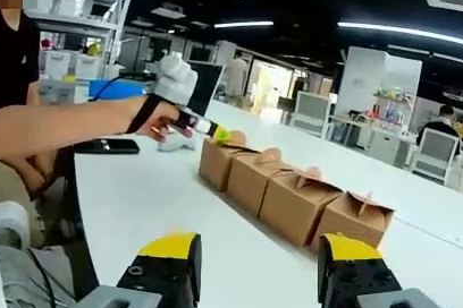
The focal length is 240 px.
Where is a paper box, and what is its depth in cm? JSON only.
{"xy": [251, 171], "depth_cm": 41.3}
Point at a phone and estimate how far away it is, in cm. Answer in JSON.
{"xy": [100, 145], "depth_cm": 48.9}
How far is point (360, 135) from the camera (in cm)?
452.0
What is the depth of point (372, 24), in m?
3.78
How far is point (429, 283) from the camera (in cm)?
24.4
